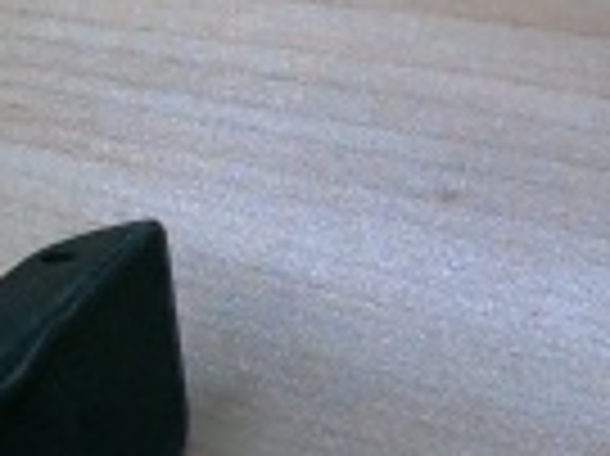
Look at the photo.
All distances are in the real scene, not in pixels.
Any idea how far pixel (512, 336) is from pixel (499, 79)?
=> About 3.3 cm apart.
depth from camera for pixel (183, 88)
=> Close to 12.6 cm.
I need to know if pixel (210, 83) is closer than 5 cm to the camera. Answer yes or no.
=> No
